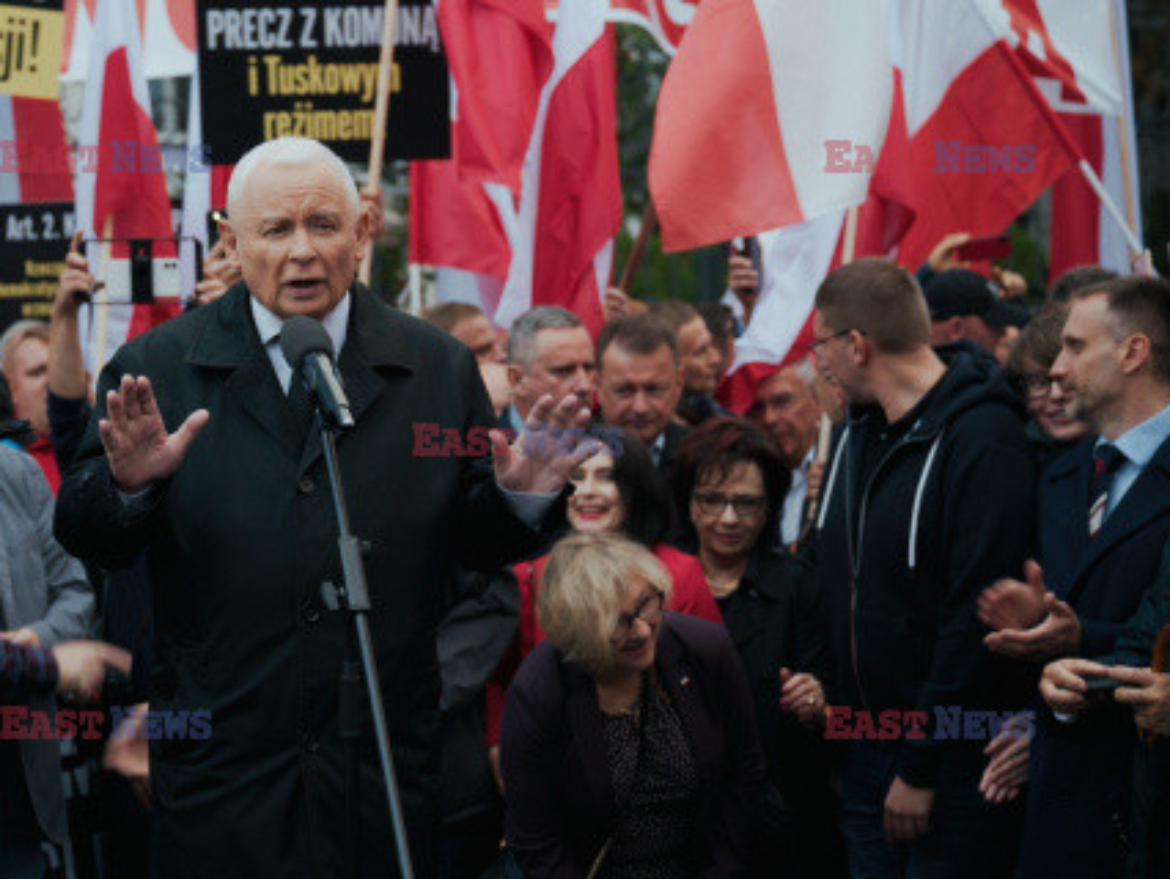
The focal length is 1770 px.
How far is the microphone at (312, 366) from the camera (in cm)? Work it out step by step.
Edges: (294, 316), (345, 429)
Real size across the view ≈ 23.1 cm
Apparent size = √((345 − 294)² + (429 − 316)²) = 124 px
Depth = focal length × real size / apparent size = 1770 × 23.1 / 124 = 329.7 cm
